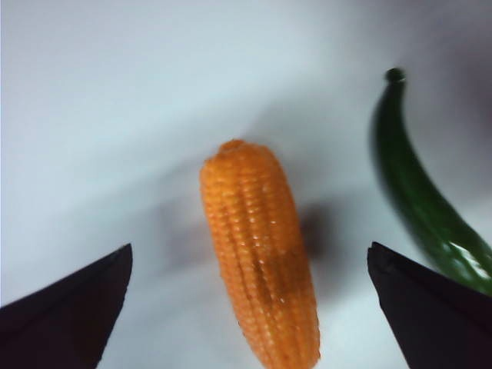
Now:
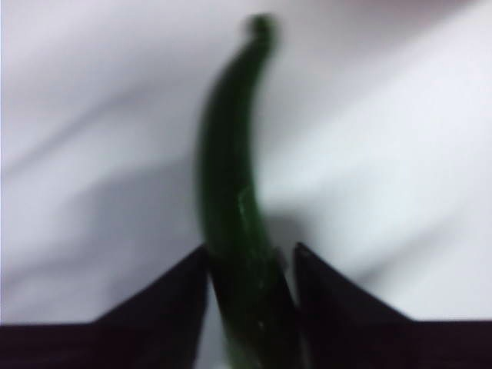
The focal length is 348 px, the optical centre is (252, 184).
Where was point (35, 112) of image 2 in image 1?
[313, 115]
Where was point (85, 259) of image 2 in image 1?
[325, 198]
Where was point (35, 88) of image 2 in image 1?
[316, 103]
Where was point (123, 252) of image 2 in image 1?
[347, 199]
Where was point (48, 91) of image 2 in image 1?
[322, 106]
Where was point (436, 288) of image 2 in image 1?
out of view
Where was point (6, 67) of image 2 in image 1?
[302, 90]
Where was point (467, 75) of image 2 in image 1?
out of view
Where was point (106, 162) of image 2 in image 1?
[346, 148]
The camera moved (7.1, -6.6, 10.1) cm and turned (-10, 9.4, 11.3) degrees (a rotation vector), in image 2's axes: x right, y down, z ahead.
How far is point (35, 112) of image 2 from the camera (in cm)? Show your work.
Match in image 1: (313, 115)
Lens distortion: small
With the camera's turn undone = (313, 115) rotated by (10, -9.4, -11.3) degrees = (236, 45)
Shift in x = 236 - 35 = 201 px
Pixels from centre = 236 - 252 = -16 px
Depth = (focal length * move right - pixels from centre * move ahead) / shift = (348 * 7.1 - (-16) * 10.1) / 201 = (2470.8 - (-161.6)) / 201 = 2632.4 / 201 = 13.1 cm
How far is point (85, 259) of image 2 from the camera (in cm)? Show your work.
Match in image 1: (325, 198)
Lens distortion: small
With the camera's turn undone = (325, 198) rotated by (10, -9.4, -11.3) degrees = (263, 129)
Shift in x = 263 - 85 = 178 px
Pixels from centre = 263 - 252 = 11 px
Depth = (focal length * move right - pixels from centre * move ahead) / shift = (348 * 7.1 - 11 * 10.1) / 178 = (2470.8 - 111.1) / 178 = 2359.7 / 178 = 13.3 cm
